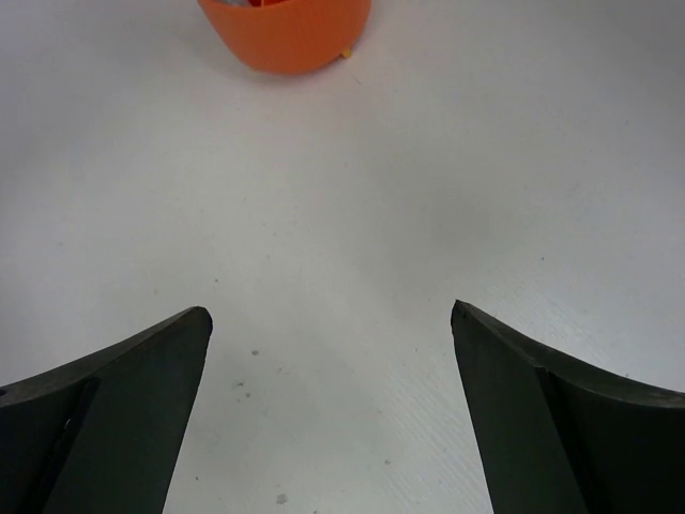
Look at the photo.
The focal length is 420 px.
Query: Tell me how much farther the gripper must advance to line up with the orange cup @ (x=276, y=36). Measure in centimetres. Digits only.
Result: 25.7
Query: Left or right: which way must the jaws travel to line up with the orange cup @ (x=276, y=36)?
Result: left
